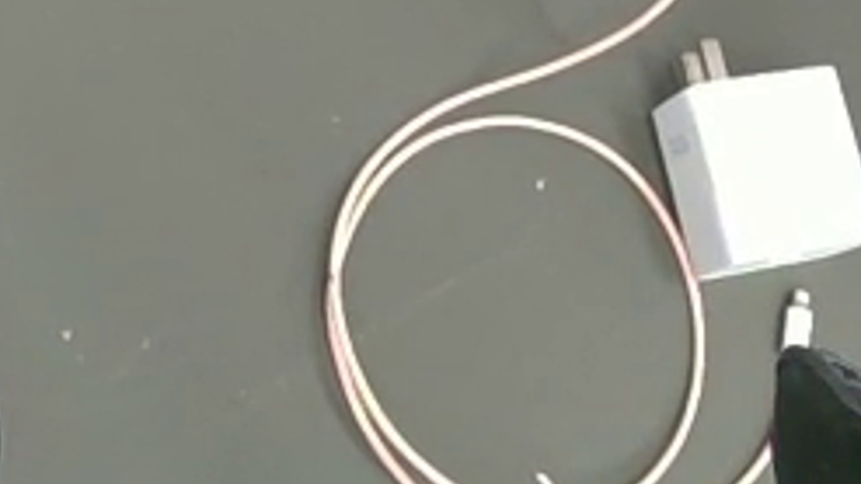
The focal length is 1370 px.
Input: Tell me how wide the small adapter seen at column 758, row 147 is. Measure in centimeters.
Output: 5.8 cm
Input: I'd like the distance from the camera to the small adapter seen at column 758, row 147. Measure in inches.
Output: 16.1 in
